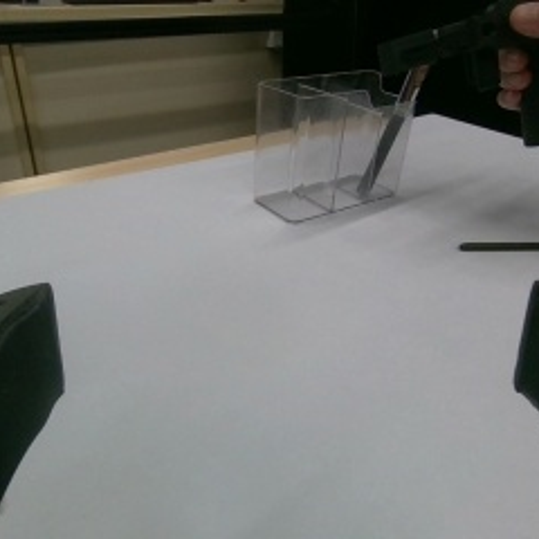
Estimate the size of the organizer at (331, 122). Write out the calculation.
True size: about 12.0 cm
Edges: (333, 75), (333, 212)
Apparent size = 212 - 75 = 137 px
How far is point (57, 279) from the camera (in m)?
0.32
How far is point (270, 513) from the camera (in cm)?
18.5
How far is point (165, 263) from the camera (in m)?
0.34
